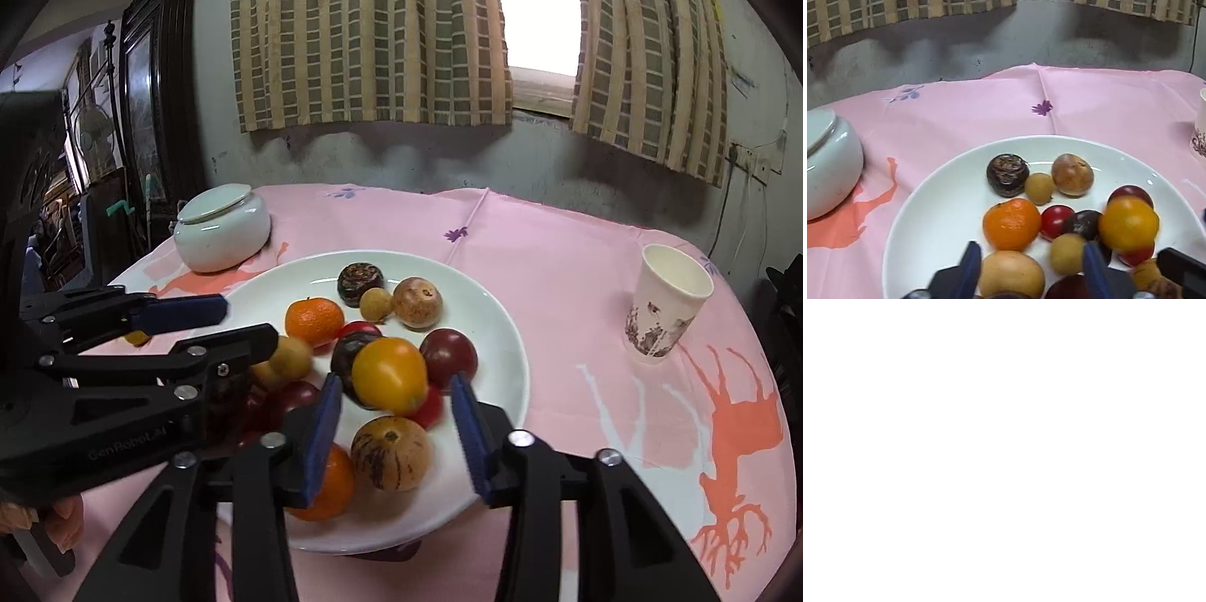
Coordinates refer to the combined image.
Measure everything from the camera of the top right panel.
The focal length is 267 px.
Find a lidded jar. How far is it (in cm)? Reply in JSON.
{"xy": [811, 164], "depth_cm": 19.5}
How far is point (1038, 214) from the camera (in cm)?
19.9
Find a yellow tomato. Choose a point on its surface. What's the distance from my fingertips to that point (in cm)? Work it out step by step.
Where the fingertips would meet: at (1030, 248), depth ~ 13.1 cm
Yellow tomato: at (1128, 225), depth ~ 16.0 cm
Forward = object depth - fingertip depth = 16.0 - 13.1 = 2.9 cm
Right of the fingertips ~ 6.2 cm
Down from the fingertips ~ -0.6 cm
Distance = sqrt(forward**2 + right**2 + down**2) = sqrt(2.9**2 + 6.2**2 + (-0.6)**2) = 6.9 cm
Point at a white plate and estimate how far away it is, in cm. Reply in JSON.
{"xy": [910, 233], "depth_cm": 19.6}
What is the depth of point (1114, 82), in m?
0.430
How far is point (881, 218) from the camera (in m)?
0.228
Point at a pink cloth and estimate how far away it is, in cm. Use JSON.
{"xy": [953, 112], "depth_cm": 35.3}
